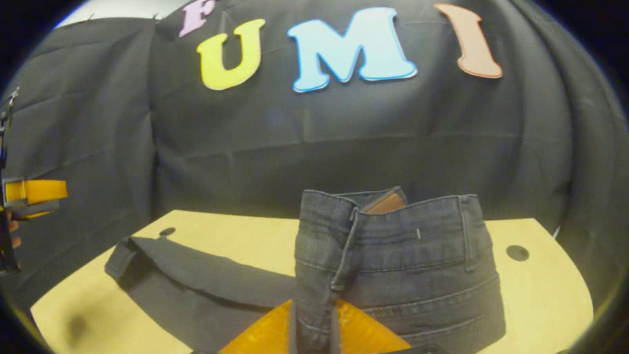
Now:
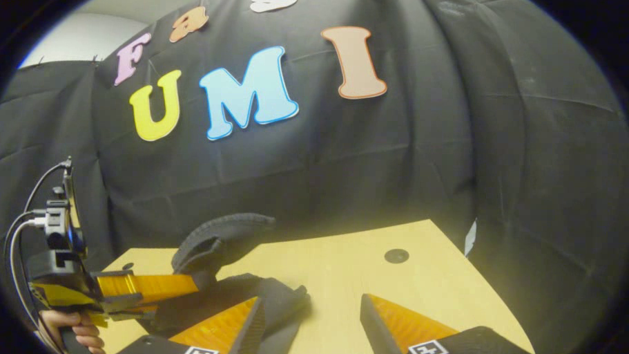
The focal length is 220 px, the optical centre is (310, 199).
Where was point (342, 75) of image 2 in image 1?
[461, 48]
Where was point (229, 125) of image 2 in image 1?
[325, 77]
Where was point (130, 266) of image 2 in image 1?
[170, 232]
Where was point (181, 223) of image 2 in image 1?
[244, 185]
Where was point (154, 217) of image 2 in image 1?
[206, 178]
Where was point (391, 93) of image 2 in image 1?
[505, 79]
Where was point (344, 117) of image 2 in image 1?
[462, 92]
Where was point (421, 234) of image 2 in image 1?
[532, 233]
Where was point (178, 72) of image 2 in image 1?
[261, 21]
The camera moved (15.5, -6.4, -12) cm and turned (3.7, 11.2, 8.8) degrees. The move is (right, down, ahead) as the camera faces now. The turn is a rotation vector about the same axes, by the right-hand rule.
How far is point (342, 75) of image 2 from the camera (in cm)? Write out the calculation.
Match in image 1: (461, 48)
Lens distortion: too large to triangulate
Estimated depth: about 55.8 cm
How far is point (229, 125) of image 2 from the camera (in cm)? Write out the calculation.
Match in image 1: (325, 77)
Lens distortion: too large to triangulate
Estimated depth: about 64.7 cm
